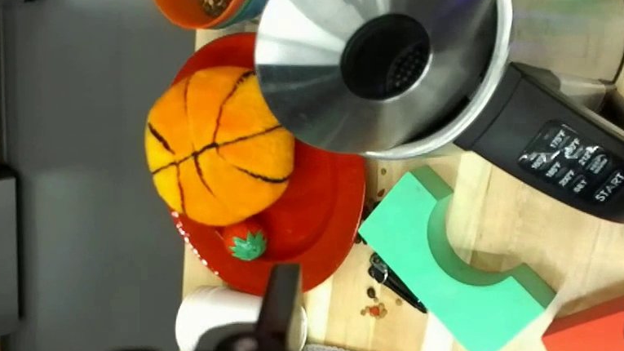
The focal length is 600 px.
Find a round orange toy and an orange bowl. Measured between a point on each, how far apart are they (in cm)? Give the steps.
Round orange toy: at (220, 146), depth ≈ 50.0 cm
Orange bowl: at (177, 2), depth ≈ 54.9 cm
Difference across the image ≈ 14.8 cm
Depth difference = 54.9 − 50.0 = 4.9 cm
Distance = √(difference across the image² + depth difference²) = √(14.8² + 4.9²) = 15.6 cm
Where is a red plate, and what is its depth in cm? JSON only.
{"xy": [311, 222], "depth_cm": 57.9}
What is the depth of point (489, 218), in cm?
49.4
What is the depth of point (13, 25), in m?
2.301
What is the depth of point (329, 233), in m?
0.557
